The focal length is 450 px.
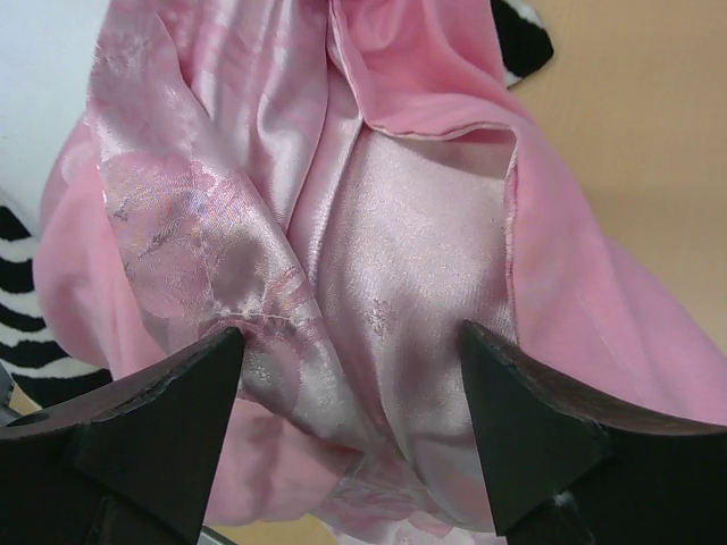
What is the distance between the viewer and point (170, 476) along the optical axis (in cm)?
9.6

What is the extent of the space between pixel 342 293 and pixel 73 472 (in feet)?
0.327

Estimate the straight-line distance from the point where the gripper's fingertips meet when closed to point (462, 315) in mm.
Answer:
38

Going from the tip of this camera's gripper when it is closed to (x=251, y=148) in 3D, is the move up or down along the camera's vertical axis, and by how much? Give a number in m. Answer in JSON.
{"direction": "up", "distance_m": 0.064}

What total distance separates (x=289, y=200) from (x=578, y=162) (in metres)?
0.312

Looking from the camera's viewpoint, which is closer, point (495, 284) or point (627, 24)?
point (495, 284)

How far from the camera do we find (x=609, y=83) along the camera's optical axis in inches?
14.91

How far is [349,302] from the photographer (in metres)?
0.155

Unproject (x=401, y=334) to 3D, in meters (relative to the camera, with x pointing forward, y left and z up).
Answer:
(0.152, -0.012, -0.020)

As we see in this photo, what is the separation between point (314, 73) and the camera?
0.167 meters

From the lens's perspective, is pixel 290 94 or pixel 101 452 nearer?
pixel 101 452

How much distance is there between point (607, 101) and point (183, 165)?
368mm

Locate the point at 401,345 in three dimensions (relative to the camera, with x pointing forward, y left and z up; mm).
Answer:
(152, -12, -24)

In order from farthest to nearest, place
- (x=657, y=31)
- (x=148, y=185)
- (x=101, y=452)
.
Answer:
(x=657, y=31), (x=148, y=185), (x=101, y=452)

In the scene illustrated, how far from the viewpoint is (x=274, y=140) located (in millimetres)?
159

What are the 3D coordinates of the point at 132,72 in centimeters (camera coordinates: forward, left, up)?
(15.0, 7.9, 6.9)

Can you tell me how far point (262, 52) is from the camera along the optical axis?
16.0 centimetres

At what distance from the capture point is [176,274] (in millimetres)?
148

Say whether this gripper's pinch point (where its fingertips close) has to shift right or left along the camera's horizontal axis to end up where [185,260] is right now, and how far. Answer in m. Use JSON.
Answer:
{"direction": "left", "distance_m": 0.054}

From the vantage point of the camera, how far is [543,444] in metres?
0.081

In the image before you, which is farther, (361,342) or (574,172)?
(574,172)

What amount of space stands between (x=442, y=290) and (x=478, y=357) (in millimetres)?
32

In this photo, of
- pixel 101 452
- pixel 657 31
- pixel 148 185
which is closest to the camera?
pixel 101 452

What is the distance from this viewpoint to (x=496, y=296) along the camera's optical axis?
151 mm

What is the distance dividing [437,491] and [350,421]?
0.048m

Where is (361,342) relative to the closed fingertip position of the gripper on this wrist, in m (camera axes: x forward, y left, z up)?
(0.005, -0.004, -0.004)
